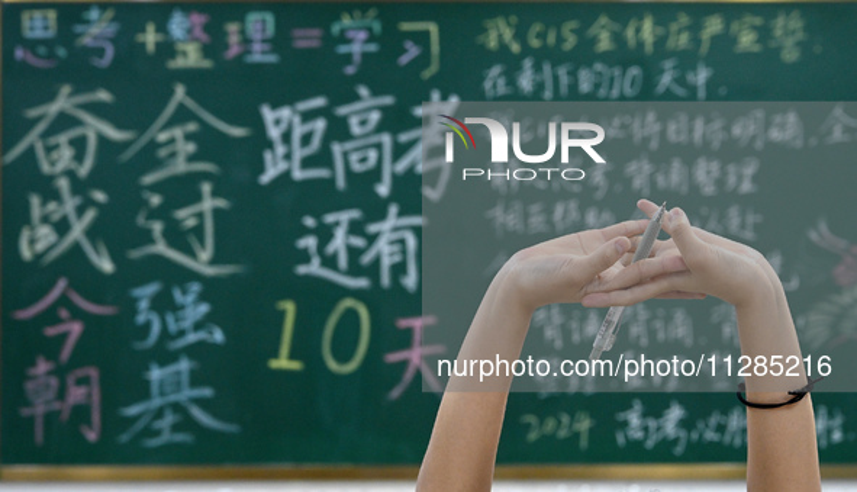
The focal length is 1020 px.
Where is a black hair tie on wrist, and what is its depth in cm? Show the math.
Pixel: (793, 394)
Endpoints: (738, 399), (822, 378)
Span in pixels = √((822 − 738)² + (399 − 378)²) = 87 px
Actual span ≈ 6.4 cm
Depth = focal length × actual span / span in pixels = 1020 × 6.4 / 87 = 75.0 cm
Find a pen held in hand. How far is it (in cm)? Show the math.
Pixel: (618, 311)
Endpoints: (595, 359), (664, 202)
Span in pixels = √((664 − 595)² + (359 − 202)²) = 171 px
Actual span ≈ 13.7 cm
Depth = focal length × actual span / span in pixels = 1020 × 13.7 / 171 = 81.7 cm
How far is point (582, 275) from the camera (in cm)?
75.1
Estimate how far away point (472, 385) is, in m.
0.785
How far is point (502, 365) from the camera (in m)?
0.783
